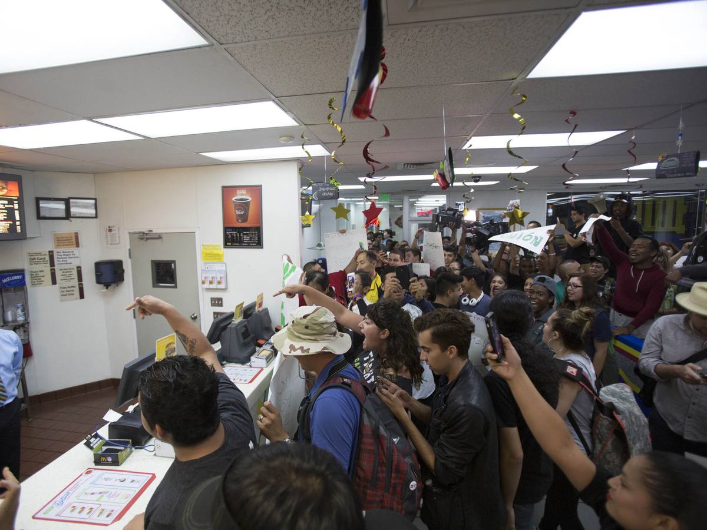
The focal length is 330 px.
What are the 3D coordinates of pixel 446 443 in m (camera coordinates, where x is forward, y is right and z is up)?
(1.39, 0.38, -0.74)

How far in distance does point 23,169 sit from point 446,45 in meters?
5.23

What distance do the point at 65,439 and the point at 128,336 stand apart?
4.97 ft

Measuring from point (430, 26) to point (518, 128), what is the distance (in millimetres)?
2007

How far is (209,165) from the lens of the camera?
430 cm

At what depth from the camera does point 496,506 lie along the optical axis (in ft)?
4.57

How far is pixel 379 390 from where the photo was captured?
62.3 inches

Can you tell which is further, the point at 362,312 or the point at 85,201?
the point at 85,201

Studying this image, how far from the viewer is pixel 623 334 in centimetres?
306

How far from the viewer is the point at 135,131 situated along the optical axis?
2.65 meters

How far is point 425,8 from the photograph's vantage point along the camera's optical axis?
1.25 meters

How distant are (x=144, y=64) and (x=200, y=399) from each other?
1.59 meters

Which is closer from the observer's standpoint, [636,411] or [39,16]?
[39,16]

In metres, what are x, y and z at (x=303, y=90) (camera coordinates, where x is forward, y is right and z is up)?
(1.99, -0.31, 1.07)

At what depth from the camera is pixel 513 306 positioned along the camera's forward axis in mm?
1752

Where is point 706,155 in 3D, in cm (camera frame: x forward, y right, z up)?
(486, 491, 154)

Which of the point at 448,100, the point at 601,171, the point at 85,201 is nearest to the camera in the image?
the point at 448,100

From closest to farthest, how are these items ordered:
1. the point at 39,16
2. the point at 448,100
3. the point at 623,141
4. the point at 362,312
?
the point at 39,16
the point at 448,100
the point at 362,312
the point at 623,141

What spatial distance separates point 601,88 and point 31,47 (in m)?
3.08

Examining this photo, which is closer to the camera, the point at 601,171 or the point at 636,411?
the point at 636,411

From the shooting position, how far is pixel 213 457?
1.10 metres

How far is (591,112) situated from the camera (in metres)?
2.64

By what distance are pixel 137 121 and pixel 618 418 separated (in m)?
3.48
